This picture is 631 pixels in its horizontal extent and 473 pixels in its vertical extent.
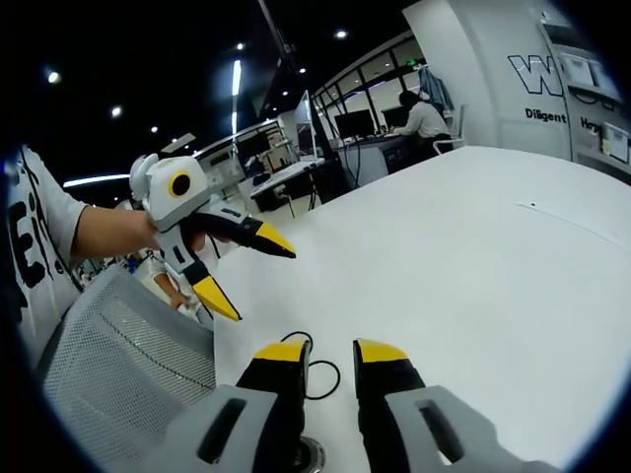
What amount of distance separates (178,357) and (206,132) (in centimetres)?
496.2

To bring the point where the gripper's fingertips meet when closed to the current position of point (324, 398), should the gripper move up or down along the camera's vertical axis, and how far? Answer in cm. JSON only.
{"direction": "down", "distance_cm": 7.7}

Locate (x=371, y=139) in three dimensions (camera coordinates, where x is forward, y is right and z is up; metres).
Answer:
(2.134, 0.527, 1.171)

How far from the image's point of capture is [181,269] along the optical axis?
165 millimetres

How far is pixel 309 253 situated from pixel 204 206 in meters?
0.212

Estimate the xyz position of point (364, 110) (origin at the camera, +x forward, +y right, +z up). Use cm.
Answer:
(236.3, 52.7, 176.0)

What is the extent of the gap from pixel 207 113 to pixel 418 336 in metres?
4.647

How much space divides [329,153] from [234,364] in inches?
27.69

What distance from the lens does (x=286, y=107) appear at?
4075 millimetres

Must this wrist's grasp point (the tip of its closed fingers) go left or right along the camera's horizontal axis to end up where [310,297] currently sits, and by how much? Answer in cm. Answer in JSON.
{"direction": "left", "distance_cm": 2.4}

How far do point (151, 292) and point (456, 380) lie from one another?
1.232ft

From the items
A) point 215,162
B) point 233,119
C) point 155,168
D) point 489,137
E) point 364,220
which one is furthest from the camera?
point 215,162

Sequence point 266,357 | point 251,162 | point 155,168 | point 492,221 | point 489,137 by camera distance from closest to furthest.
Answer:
1. point 266,357
2. point 155,168
3. point 492,221
4. point 489,137
5. point 251,162

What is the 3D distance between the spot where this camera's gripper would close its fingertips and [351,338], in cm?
8.6

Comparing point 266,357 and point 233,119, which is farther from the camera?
point 233,119

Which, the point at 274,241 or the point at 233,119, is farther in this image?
the point at 233,119

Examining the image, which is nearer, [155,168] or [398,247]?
[155,168]

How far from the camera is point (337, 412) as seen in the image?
0.132 metres

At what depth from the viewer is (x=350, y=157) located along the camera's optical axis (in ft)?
7.374

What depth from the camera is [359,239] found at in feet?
1.205

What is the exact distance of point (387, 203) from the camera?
467 mm

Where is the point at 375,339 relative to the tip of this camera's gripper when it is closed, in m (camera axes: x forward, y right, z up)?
(0.063, 0.046, -0.035)

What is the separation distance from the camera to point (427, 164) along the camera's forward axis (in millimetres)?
670

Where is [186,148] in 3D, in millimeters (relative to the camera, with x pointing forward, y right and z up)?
(3725, -3222, 2193)

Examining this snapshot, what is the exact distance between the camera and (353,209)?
1.655 ft

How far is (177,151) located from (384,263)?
5.310 m

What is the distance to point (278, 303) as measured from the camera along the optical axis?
0.950 feet
